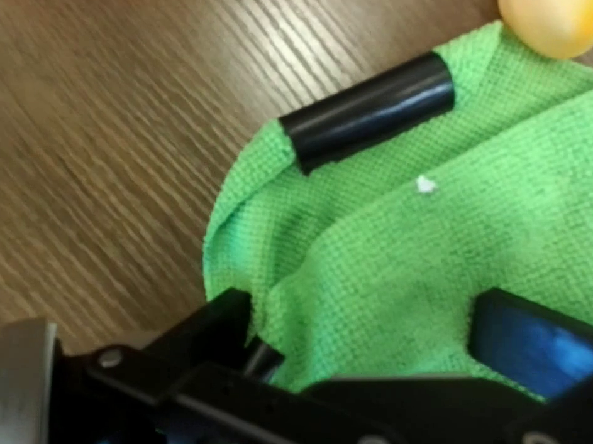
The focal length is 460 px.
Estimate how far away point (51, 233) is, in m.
0.155
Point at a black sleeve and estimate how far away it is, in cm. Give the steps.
Pixel: (370, 113)
Edges: (293, 146), (451, 77)
Size in the image = sqrt((451 - 293)^2 + (146 - 77)^2) = 172 px
Real size ≈ 5.2 cm
Distance from the camera = focal length * real size / size in the image = 460 * 5.2 / 172 = 13.9 cm
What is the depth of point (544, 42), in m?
0.140
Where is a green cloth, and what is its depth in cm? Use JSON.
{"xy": [453, 240], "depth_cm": 14.2}
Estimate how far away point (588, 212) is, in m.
0.138
